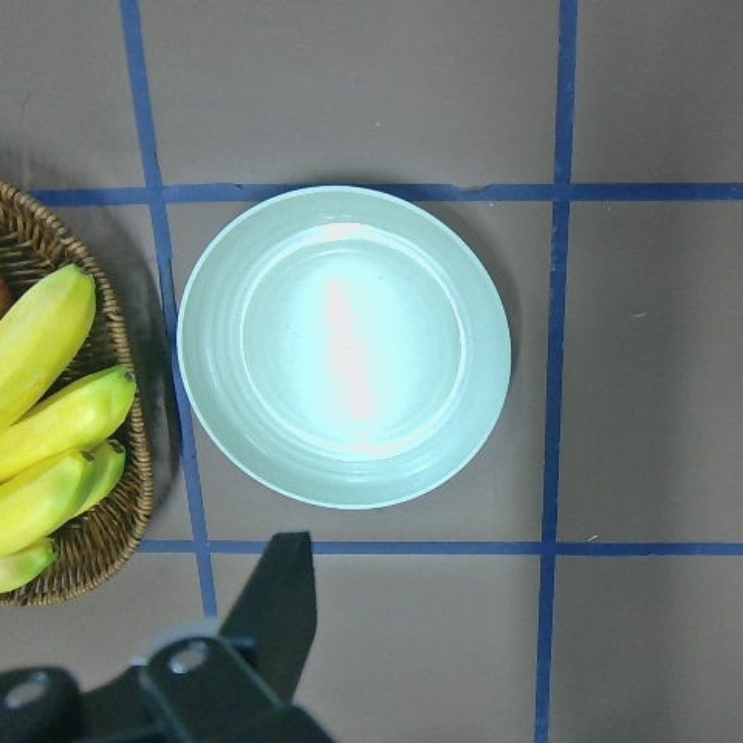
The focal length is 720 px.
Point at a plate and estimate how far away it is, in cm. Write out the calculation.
Location: (344, 336)
Opposite edges: (178, 347), (510, 347)
Apparent span = 510 - 178 = 332 px
Actual span ≈ 19.4 cm
Distance from the camera = focal length × actual span / apparent span = 720 × 19.4 / 332 = 42.1 cm
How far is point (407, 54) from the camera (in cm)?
39.9
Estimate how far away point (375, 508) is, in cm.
48.5
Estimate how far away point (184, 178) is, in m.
0.421
